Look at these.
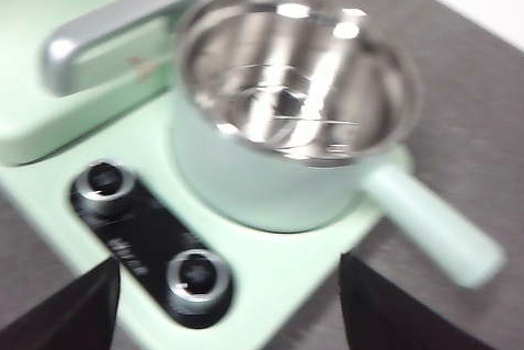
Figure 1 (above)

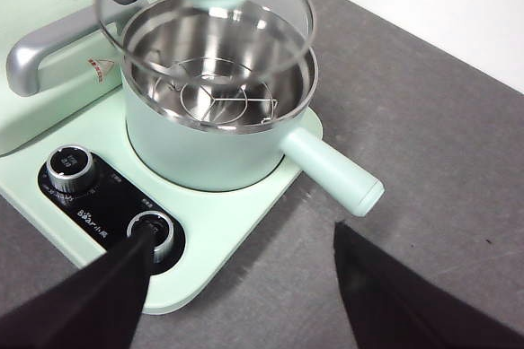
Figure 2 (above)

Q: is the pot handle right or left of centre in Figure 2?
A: right
